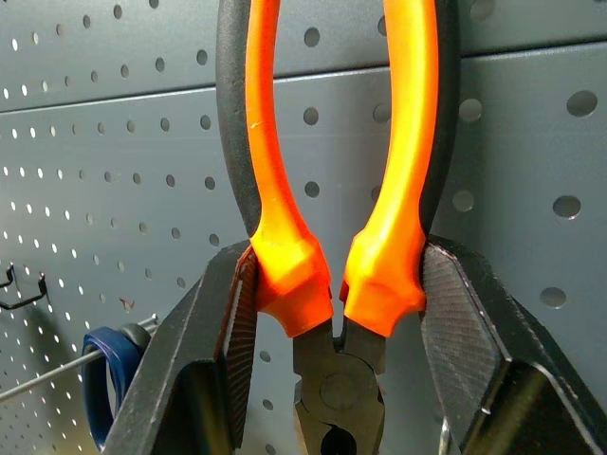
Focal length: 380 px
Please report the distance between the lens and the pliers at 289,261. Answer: Approximately 8 cm.
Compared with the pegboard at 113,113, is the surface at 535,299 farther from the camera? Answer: No.
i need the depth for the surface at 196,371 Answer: Approximately 6 cm.
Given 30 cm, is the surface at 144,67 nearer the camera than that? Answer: Yes.
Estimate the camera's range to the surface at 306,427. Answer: Approximately 9 cm.
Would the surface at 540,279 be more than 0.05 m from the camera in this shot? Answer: Yes.
